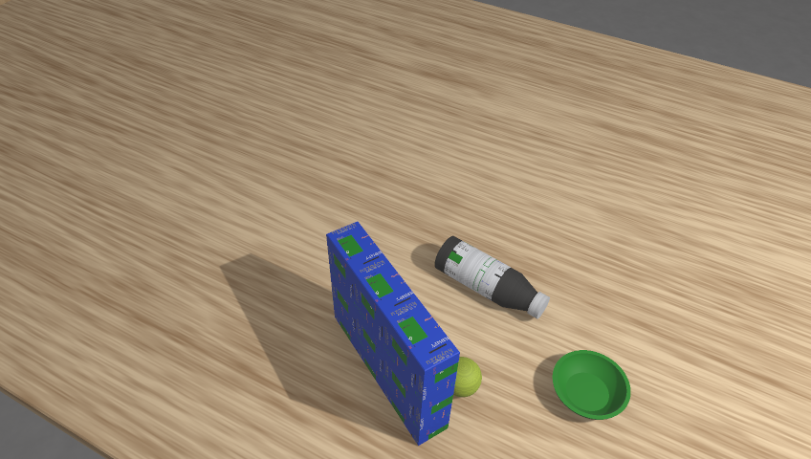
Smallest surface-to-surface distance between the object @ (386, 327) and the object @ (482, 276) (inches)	4.0 inches
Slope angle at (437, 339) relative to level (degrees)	0 degrees
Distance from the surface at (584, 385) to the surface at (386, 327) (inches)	10.0 inches
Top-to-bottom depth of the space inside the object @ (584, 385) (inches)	0.7 inches
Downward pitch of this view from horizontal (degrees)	46 degrees
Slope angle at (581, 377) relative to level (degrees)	2 degrees
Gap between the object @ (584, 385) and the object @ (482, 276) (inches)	2.2 inches
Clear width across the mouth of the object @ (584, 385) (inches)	2.9 inches
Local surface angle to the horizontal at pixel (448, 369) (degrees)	90 degrees
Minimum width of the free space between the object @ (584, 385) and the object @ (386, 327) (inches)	4.7 inches
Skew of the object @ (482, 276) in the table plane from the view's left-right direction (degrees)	37 degrees
